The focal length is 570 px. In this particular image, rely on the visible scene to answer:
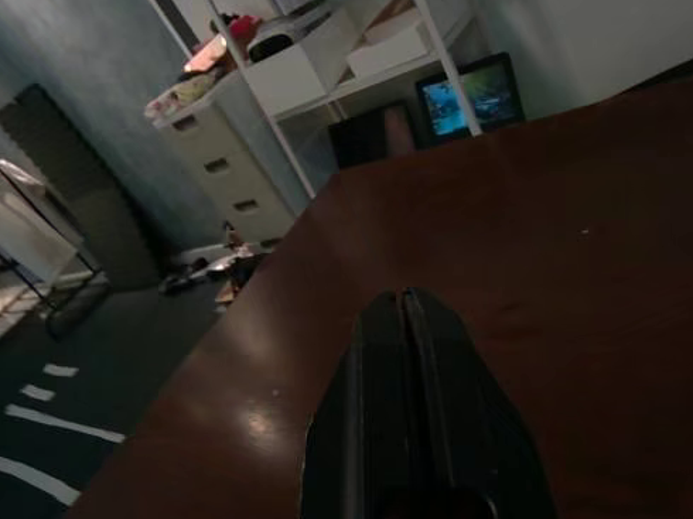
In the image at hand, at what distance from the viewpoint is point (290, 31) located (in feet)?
3.818

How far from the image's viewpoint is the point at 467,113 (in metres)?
1.074

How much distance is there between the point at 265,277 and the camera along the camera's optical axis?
565mm

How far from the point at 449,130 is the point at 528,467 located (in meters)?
1.324

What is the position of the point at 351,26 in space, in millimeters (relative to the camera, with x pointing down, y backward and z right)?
(-543, -1297, 12)

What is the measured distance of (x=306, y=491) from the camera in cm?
6.9

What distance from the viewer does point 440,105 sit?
1314 mm

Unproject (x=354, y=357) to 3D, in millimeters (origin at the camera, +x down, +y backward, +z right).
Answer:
(14, -83, 1)

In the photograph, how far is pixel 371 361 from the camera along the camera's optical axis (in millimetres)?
81

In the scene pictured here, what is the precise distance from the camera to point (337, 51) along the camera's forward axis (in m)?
1.249

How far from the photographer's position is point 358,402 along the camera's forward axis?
0.075 metres

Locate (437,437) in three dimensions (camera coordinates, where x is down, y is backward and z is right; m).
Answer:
(0.021, -0.070, 0.011)

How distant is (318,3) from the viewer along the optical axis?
126.2 cm
